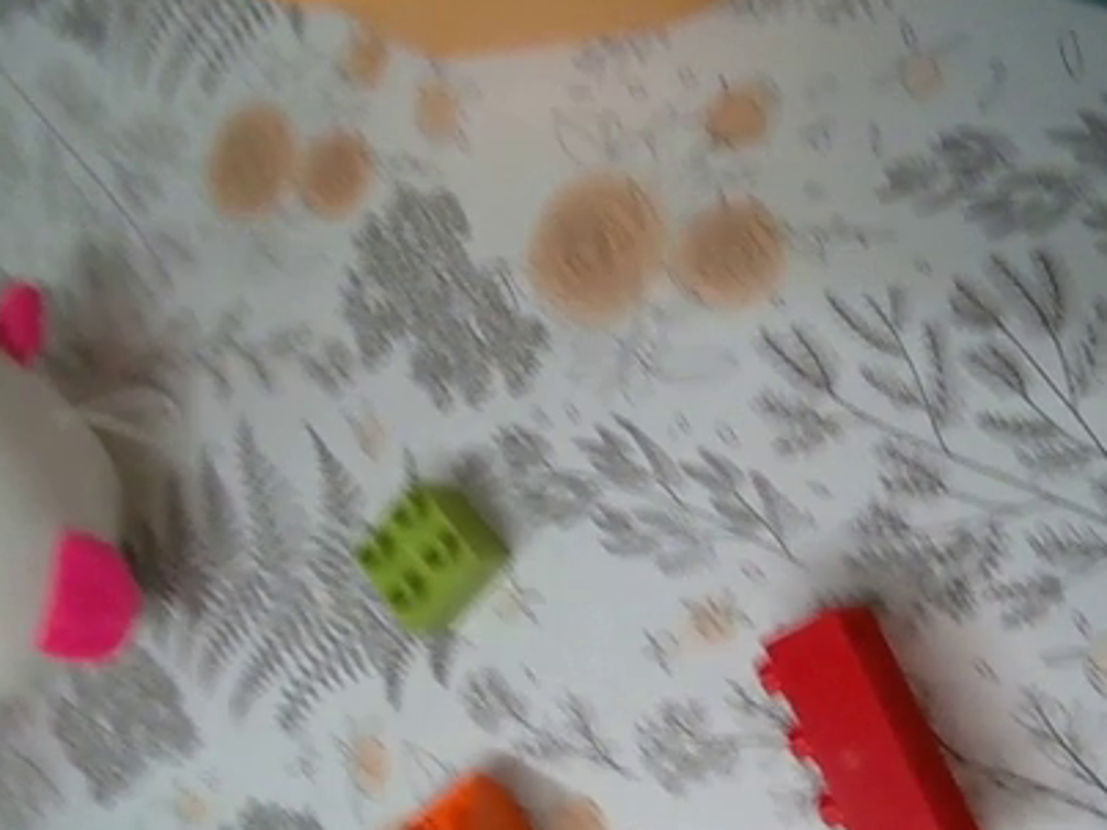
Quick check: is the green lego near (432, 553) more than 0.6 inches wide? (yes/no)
Yes.
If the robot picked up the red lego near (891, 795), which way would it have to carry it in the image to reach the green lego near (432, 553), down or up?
Up.
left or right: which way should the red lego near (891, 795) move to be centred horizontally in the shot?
Left.
